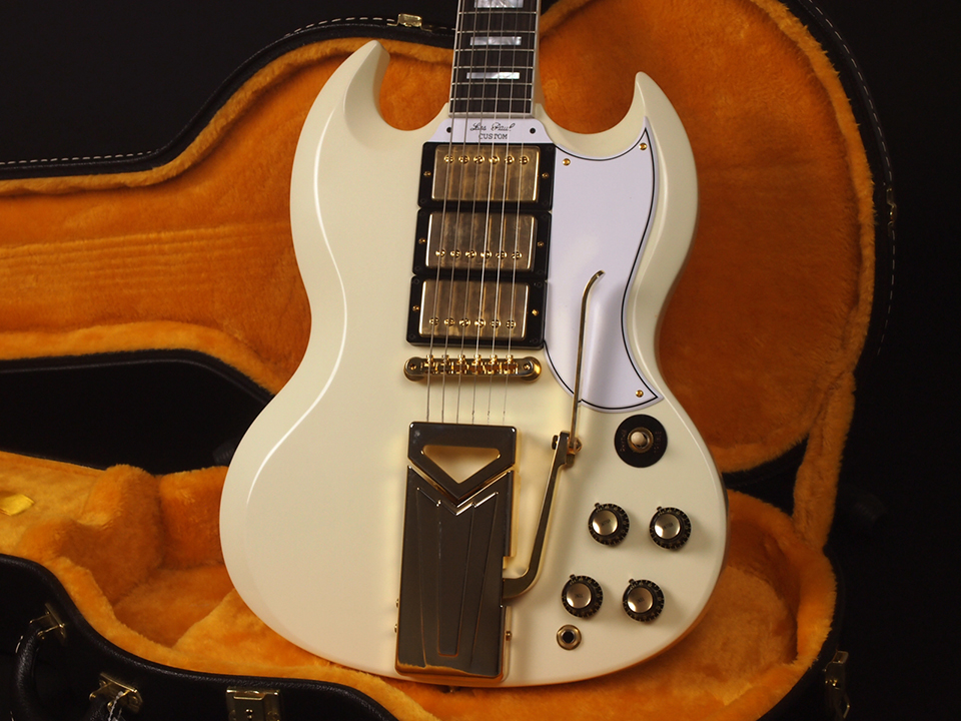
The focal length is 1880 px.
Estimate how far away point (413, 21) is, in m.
1.329
